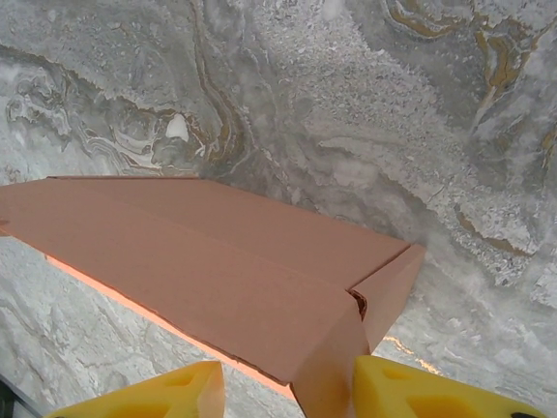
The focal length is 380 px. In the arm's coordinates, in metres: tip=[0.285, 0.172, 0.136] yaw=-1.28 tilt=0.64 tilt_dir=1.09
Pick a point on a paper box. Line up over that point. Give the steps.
Paper box: at (285, 290)
Spot straight below the gripper: (395, 294)
Gap right in the picture ≈ -0.006 m
Gap up in the picture ≈ 0.019 m
Picture right, in the arm's axes = (cos(yaw), sin(yaw)) = (cos(-1.28), sin(-1.28)) = (0.287, -0.958)
Picture up, in the arm's axes = (-sin(yaw), cos(yaw)) = (0.958, 0.287)
Move = gap right × picture right + gap up × picture up = -0.006 × (0.287, -0.958) + 0.019 × (0.958, 0.287) = (0.016, 0.011) m
Target = tip + move = (0.285, 0.172) + (0.016, 0.011) = (0.301, 0.183) m
Distance to move = √(0.016² + 0.011²) = 0.019 m
Lined up before the move (within 0.02 m)? 0.019 < 0.02, so yes
